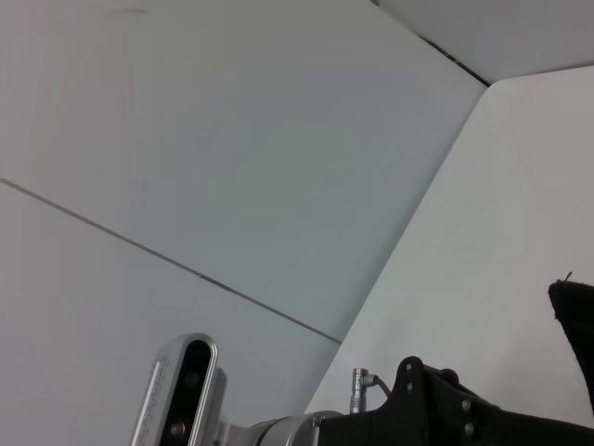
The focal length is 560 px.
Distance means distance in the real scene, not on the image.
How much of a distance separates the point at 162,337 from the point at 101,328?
0.240 feet

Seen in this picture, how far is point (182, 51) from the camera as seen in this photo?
2.154 ft

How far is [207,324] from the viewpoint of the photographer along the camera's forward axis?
71.8 centimetres

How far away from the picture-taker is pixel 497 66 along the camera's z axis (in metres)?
0.700

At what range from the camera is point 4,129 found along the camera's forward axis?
2.034ft

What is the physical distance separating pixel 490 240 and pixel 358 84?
10.58 inches

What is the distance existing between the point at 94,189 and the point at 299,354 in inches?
13.27

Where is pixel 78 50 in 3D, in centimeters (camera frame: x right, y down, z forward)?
(-24.9, -19.2, 62.7)

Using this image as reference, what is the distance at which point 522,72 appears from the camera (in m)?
0.679

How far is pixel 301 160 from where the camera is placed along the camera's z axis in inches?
28.23

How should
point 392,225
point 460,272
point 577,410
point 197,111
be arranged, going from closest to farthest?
point 577,410 < point 460,272 < point 197,111 < point 392,225

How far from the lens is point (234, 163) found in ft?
2.278

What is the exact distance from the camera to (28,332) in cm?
65.9

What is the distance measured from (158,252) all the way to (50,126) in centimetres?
18.5

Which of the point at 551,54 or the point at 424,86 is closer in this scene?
the point at 551,54

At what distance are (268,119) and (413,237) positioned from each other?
23.8 cm

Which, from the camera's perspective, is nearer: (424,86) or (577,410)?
(577,410)

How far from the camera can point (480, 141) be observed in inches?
27.43

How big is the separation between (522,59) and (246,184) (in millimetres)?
356

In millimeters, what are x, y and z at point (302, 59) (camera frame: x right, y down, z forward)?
(-2, -203, 696)

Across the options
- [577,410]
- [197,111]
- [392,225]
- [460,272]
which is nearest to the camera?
[577,410]

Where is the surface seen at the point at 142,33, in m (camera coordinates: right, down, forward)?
(-0.182, -0.216, 0.642)

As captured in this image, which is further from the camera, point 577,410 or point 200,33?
point 200,33
